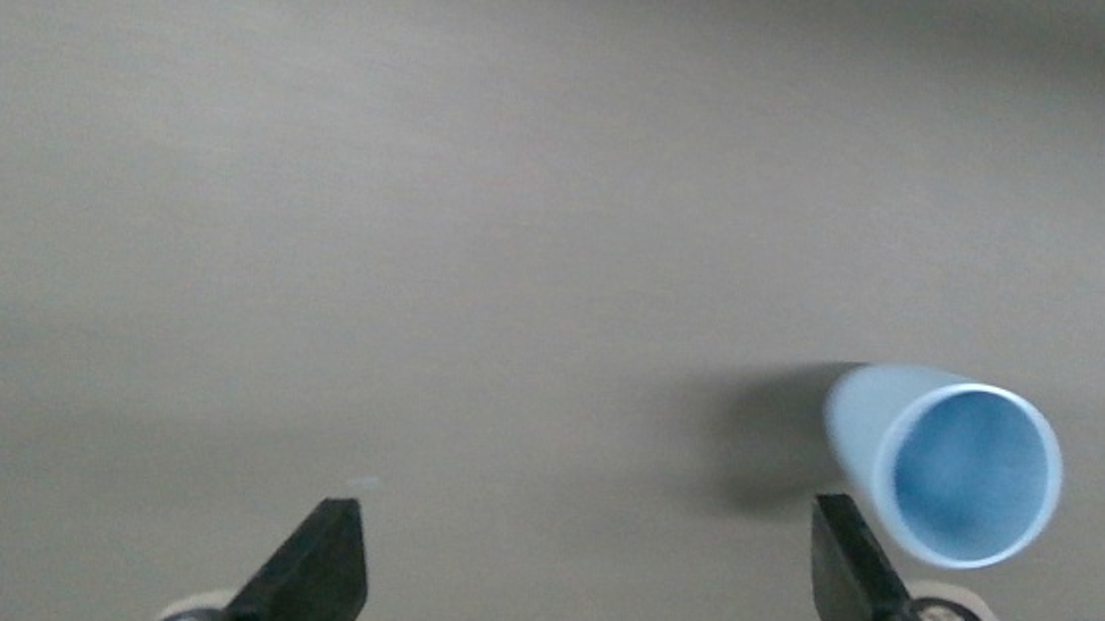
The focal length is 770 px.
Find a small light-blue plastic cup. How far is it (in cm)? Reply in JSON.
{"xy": [955, 459], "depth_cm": 38.3}
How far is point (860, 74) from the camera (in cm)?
41.4
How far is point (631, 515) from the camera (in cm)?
41.7
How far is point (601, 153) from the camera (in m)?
0.405
